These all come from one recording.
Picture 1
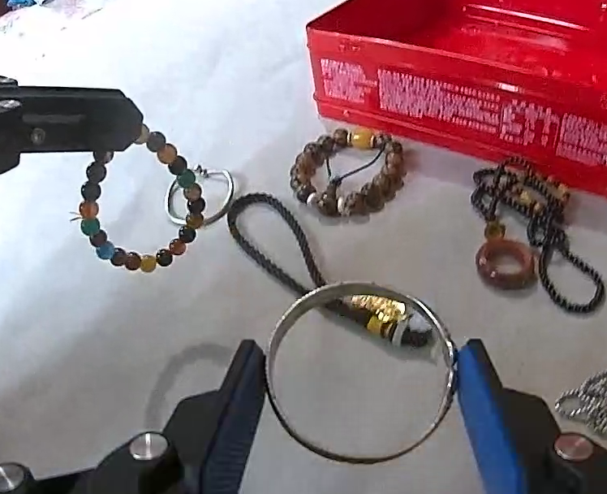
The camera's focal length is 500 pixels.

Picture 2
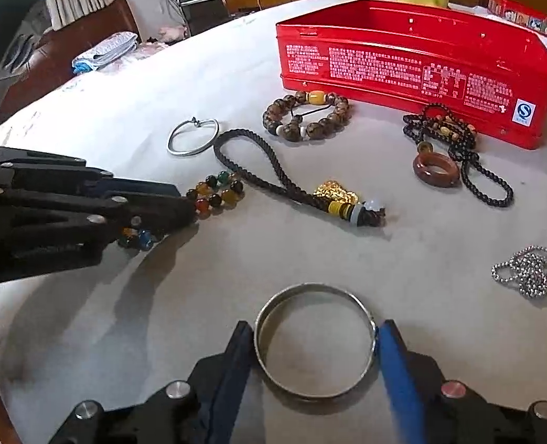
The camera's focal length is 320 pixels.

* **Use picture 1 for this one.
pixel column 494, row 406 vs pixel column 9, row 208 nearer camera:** Pixel column 494, row 406.
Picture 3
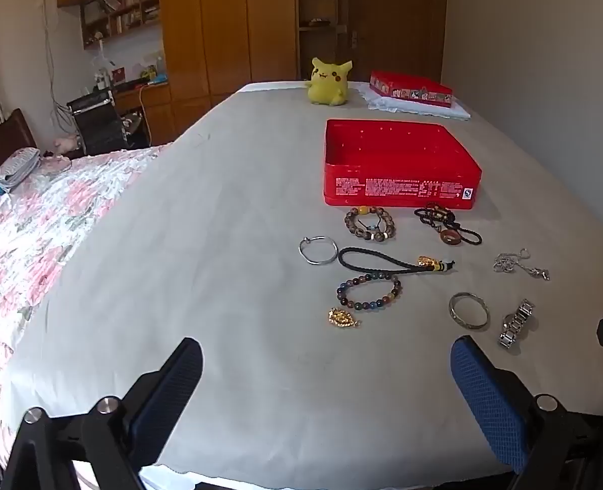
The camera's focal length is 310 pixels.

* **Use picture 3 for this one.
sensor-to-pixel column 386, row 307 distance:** 30.8 cm.
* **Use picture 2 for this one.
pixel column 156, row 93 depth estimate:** 35.7 cm.
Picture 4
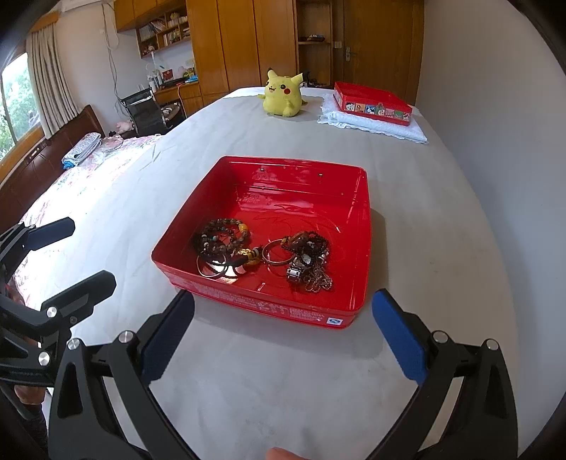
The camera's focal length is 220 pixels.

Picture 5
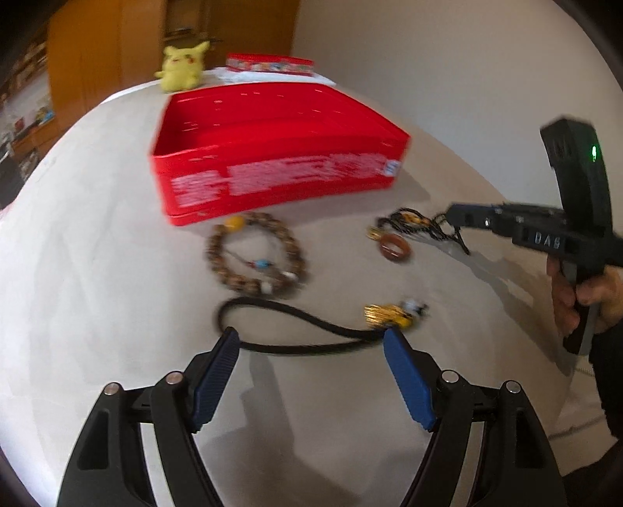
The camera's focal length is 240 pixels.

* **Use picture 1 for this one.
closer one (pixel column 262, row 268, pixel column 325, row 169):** Pixel column 262, row 268.
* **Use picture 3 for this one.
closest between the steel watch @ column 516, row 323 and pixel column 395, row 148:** The steel watch @ column 516, row 323.
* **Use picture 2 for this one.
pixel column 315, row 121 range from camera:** 23.9 cm.
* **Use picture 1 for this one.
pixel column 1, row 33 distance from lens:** 174.0 cm.
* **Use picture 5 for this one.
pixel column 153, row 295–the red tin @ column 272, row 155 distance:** 13.5 cm.
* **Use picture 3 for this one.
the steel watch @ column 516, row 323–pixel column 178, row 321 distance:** 36.6 cm.
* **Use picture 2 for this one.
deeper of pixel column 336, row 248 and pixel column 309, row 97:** Pixel column 309, row 97.
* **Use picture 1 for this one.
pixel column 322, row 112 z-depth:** 34.6 cm.
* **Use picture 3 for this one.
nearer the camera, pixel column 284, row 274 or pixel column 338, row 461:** Pixel column 338, row 461.
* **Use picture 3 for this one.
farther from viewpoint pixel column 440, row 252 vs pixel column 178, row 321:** Pixel column 440, row 252.
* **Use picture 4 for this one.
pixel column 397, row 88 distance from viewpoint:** 187.6 cm.
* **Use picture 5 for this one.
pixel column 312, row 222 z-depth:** 20.2 cm.
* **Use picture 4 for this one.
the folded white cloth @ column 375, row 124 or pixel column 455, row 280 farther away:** The folded white cloth @ column 375, row 124.
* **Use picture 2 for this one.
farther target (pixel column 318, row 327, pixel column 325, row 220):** Pixel column 325, row 220.
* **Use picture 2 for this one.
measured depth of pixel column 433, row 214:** 15.5 cm.
